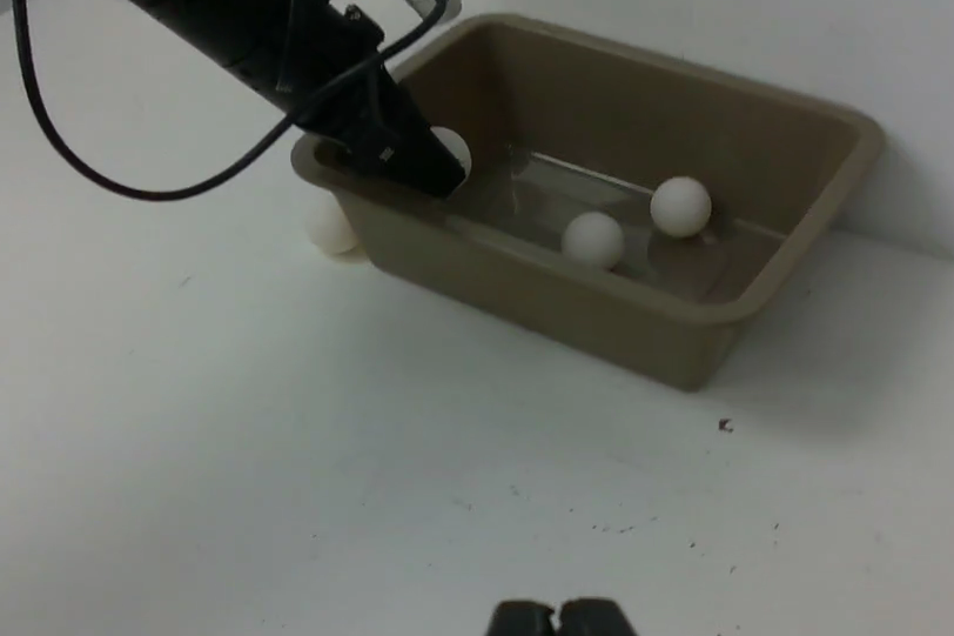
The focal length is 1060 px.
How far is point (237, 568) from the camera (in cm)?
54.5
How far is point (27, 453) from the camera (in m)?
0.603
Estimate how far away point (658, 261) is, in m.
0.705
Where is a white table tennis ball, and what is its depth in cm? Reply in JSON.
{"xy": [678, 203], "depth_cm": 69.6}
